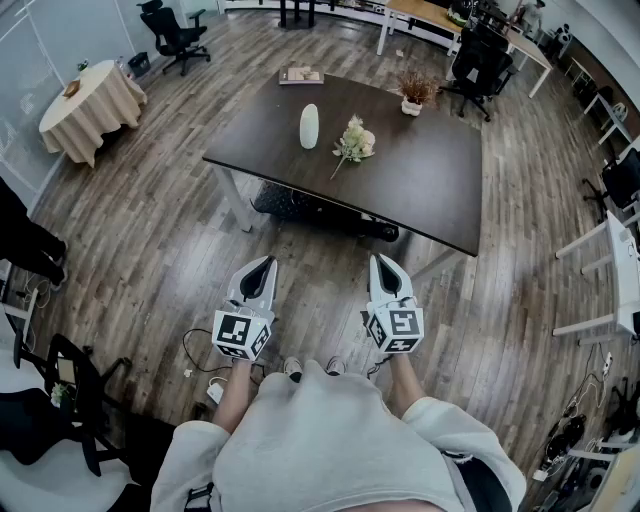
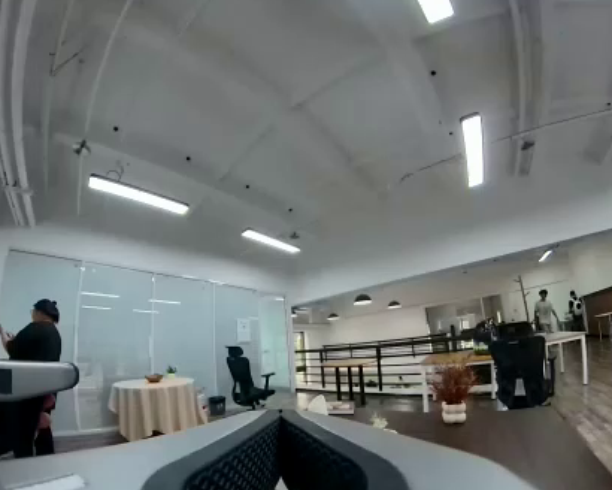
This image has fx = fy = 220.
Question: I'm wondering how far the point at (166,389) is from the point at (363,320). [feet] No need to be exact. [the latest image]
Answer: 17 ft.

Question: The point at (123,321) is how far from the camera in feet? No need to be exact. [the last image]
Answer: 8 ft.

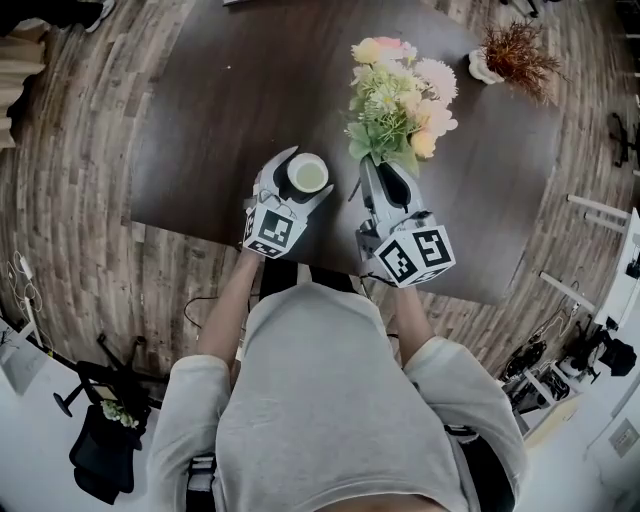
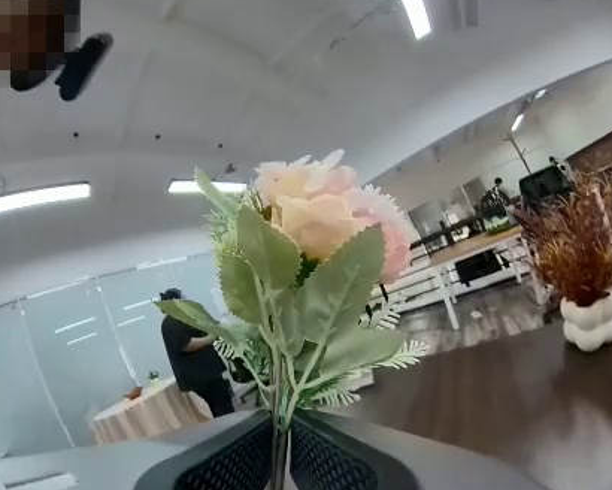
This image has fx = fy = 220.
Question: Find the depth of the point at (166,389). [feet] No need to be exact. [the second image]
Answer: 6 ft.

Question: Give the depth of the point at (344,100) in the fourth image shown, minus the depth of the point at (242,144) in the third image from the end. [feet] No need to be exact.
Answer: 2 ft.

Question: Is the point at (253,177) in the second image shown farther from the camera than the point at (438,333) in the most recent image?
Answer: Yep.

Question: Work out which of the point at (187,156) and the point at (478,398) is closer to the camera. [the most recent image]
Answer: The point at (478,398).

